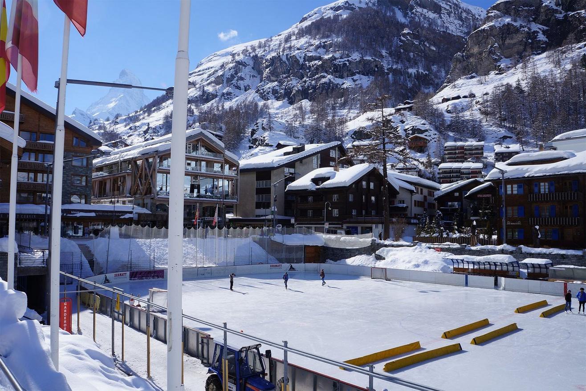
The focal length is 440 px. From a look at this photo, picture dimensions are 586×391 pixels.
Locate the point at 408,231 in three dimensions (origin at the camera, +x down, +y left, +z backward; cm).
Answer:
(549, -1740, -6700)

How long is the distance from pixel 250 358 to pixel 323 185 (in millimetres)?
53969

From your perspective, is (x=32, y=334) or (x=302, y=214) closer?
(x=32, y=334)

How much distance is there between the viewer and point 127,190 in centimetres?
6844

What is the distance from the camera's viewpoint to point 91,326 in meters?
20.4

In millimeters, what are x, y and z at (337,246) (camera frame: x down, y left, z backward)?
(6206, -5346, -53469)

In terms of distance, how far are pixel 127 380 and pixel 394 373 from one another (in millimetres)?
8546

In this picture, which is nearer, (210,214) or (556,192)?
(556,192)

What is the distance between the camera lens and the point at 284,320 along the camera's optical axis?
75.7ft

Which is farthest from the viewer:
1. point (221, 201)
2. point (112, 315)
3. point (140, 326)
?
point (221, 201)

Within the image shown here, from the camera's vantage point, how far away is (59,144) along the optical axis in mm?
9141

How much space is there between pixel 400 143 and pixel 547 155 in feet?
52.7

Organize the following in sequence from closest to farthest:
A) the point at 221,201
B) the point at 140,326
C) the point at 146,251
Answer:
1. the point at 140,326
2. the point at 146,251
3. the point at 221,201

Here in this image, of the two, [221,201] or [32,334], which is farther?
[221,201]

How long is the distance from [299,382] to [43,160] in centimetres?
4997

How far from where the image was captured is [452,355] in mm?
17031

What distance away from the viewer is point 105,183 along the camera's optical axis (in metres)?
76.9

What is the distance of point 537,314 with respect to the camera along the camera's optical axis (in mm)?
25672

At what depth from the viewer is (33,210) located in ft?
156

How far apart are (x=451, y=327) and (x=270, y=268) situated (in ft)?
93.9

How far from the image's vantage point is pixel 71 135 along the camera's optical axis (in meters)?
53.3

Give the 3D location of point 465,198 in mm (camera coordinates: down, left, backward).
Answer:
(583, -30104, -77312)

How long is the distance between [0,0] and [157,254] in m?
35.7
